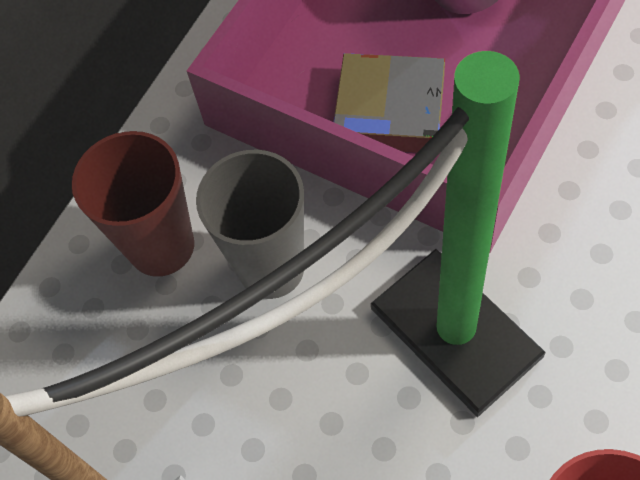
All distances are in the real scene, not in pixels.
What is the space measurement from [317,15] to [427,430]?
14.93 inches

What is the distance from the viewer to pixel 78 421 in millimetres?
694

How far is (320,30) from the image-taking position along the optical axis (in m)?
0.833

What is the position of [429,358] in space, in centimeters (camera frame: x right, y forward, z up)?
(7.7, 67.8, -8.4)

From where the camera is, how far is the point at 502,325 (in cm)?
68.4

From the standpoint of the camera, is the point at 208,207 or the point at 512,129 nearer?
the point at 208,207

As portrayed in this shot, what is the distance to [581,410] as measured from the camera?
0.667 metres

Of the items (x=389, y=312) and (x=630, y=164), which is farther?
(x=630, y=164)

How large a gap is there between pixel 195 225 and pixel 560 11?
0.361 m

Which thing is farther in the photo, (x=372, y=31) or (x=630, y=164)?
(x=372, y=31)

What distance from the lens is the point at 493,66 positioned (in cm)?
42.5

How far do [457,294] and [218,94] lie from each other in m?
0.260

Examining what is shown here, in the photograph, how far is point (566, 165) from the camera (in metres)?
0.756

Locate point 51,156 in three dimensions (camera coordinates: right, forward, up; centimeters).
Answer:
(-27.1, 96.7, 8.4)

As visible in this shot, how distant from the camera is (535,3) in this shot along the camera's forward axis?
0.827 meters

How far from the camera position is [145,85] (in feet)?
3.548

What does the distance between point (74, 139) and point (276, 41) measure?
279 millimetres
